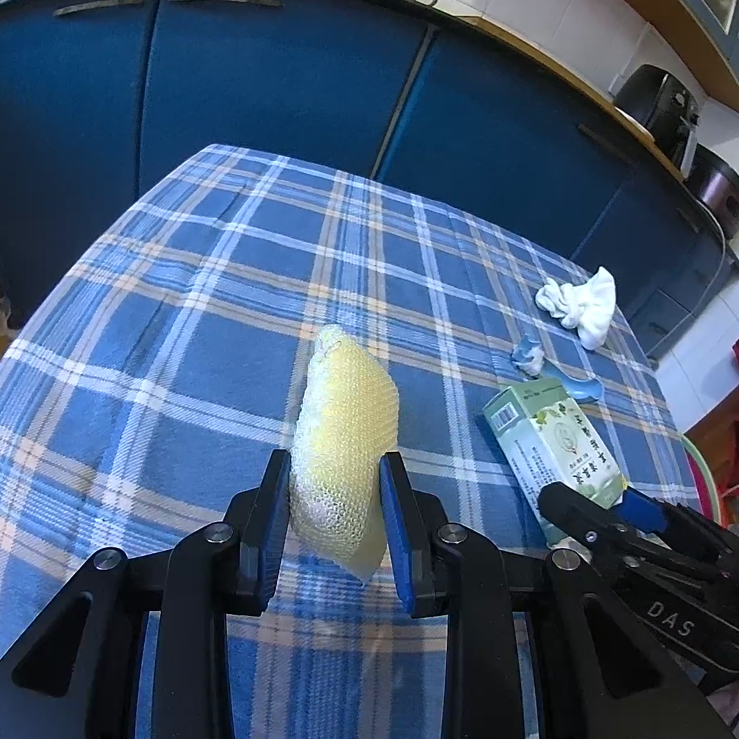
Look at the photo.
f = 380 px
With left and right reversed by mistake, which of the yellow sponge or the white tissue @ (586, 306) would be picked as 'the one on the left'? the white tissue
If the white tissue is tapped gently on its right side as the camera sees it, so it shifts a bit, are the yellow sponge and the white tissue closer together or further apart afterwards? closer together
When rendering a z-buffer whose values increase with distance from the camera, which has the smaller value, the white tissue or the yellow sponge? the yellow sponge
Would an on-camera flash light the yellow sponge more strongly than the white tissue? yes
